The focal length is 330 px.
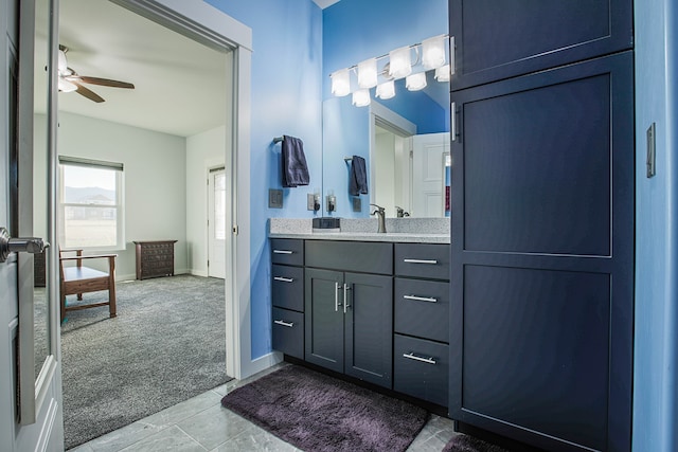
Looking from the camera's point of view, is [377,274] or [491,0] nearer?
[491,0]

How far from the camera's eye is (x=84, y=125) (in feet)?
16.4

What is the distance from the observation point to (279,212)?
2270 mm

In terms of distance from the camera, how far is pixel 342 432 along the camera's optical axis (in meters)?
1.46

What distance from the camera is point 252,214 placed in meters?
2.06

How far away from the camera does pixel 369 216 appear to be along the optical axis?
2.39m

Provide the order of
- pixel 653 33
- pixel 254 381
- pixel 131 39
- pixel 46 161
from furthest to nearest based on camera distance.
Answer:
pixel 131 39 > pixel 254 381 > pixel 46 161 > pixel 653 33

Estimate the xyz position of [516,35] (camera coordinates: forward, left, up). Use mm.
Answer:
(1252, -676, 727)

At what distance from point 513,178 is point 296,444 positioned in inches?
55.1

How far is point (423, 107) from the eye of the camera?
7.12 feet

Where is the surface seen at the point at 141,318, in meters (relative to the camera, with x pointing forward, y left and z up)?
(3.29, 1.98, -0.92)

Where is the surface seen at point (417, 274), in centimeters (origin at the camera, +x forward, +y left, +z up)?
(158, -38, -23)

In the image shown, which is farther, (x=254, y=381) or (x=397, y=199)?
(x=397, y=199)

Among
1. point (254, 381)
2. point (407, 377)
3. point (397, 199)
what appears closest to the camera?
point (407, 377)

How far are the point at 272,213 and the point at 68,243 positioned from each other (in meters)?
4.54

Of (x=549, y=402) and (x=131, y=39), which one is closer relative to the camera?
(x=549, y=402)

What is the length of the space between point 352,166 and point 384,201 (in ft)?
1.26

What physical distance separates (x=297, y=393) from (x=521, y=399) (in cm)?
110

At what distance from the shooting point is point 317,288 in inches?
77.2

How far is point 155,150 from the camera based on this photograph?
5.80 metres

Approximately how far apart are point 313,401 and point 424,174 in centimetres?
151

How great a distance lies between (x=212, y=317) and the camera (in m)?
3.33

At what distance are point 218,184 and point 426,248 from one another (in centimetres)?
490
